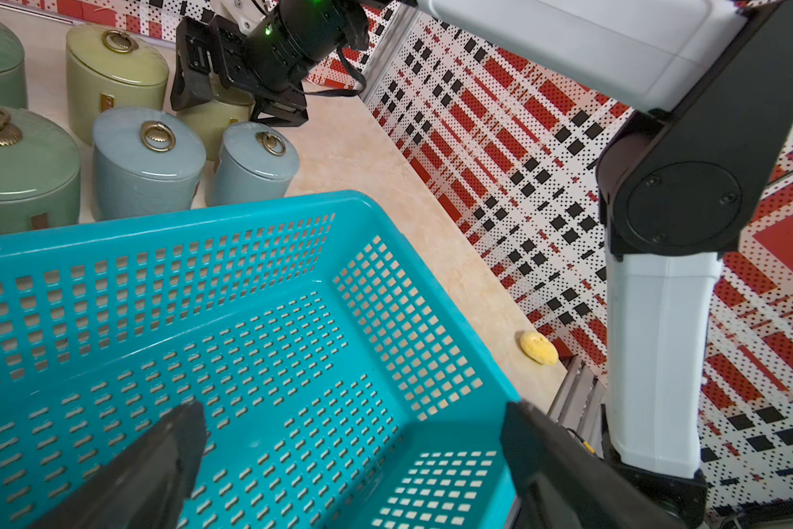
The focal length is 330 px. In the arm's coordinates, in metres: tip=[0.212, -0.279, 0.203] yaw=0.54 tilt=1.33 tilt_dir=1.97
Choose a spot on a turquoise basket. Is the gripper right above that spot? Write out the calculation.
Turquoise basket: at (278, 310)
Where the gripper would land: (195, 524)
Offset right in the image ≈ 0.027 m
Offset up in the image ≈ 0.161 m
Image right, in the arm's axes = (cos(yaw), sin(yaw)) = (cos(0.54), sin(0.54)) = (0.858, 0.514)
Image up, in the arm's axes = (-sin(yaw), cos(yaw)) = (-0.514, 0.858)
Move = offset right * image right + offset up * image up = 0.027 * (0.858, 0.514) + 0.161 * (-0.514, 0.858) = (-0.060, 0.152) m
Goal = tip + move = (0.212, -0.279) + (-0.060, 0.152) = (0.152, -0.127) m
Length of the move = sqrt((-0.060)^2 + 0.152^2) = 0.163 m
Lined up (within 0.02 m)? 0.163 >= 0.02, so no
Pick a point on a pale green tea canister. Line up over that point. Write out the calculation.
Pale green tea canister: at (117, 70)
Where the gripper would land: (195, 524)
Offset right in the image ≈ -0.185 m
Offset up in the image ≈ 0.274 m
Image right, in the arm's axes = (cos(yaw), sin(yaw)) = (cos(0.54), sin(0.54)) = (0.858, 0.514)
Image up, in the arm's axes = (-sin(yaw), cos(yaw)) = (-0.514, 0.858)
Move = offset right * image right + offset up * image up = -0.185 * (0.858, 0.514) + 0.274 * (-0.514, 0.858) = (-0.300, 0.140) m
Goal = tip + move = (0.212, -0.279) + (-0.300, 0.140) = (-0.088, -0.139) m
Length of the move = sqrt((-0.300)^2 + 0.140^2) = 0.331 m
Lined up already (within 0.02 m)? 0.331 >= 0.02, so no
